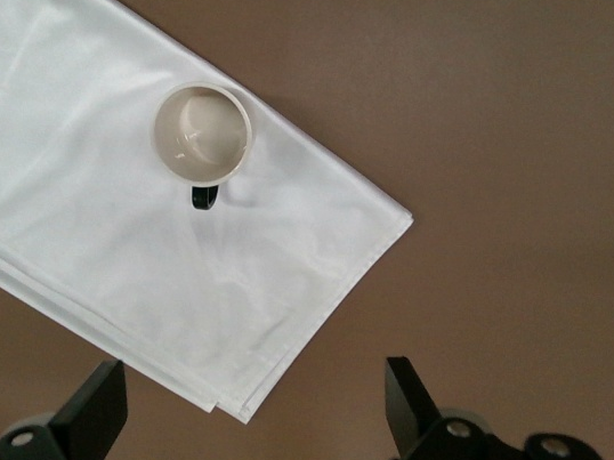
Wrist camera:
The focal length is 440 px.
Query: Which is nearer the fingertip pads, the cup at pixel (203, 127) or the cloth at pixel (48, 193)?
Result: the cup
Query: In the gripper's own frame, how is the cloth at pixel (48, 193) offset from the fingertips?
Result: 26.0 cm to the left / 3.2 cm up / 35.2 cm forward
